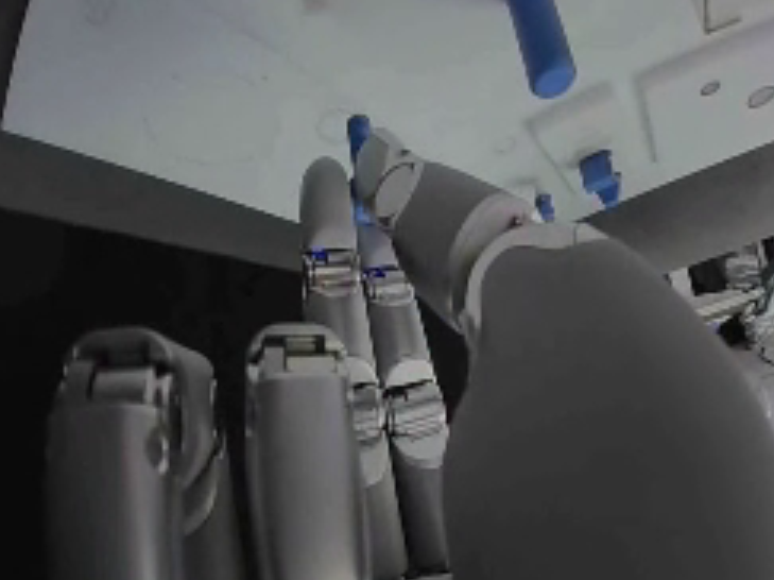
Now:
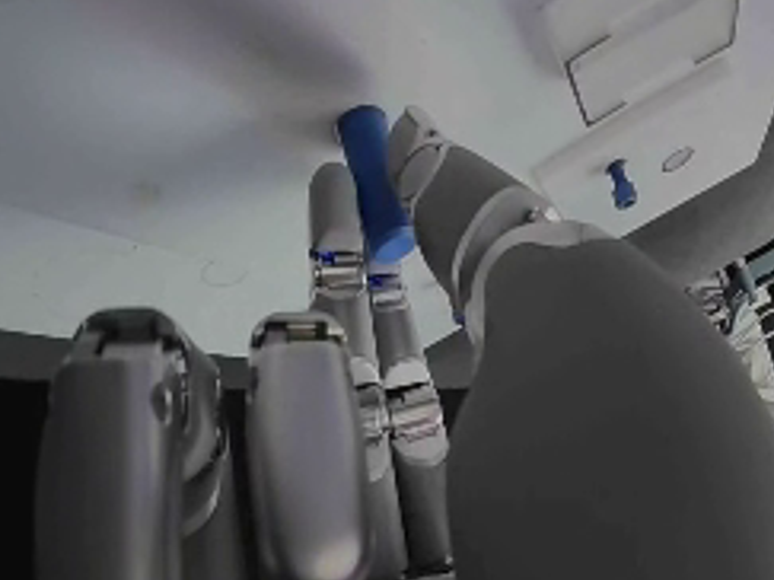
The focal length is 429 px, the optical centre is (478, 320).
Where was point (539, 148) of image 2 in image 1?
[649, 54]
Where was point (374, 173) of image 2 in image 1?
[539, 21]
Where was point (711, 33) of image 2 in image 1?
out of view
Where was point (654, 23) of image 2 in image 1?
out of view
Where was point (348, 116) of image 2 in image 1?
out of view
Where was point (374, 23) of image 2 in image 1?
out of view
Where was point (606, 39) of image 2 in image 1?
out of view
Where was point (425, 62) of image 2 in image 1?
out of view
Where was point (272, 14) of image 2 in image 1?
out of view
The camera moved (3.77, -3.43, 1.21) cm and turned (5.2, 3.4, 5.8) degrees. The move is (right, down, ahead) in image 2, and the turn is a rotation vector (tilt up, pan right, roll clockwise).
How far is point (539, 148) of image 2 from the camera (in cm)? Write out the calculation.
Same point in image 1: (649, 54)
Lens distortion: too large to triangulate
Estimated depth ≈ 20.1 cm
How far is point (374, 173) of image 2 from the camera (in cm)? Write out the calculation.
Same point in image 1: (539, 21)
Lens distortion: too large to triangulate
Estimated depth ≈ 12.9 cm
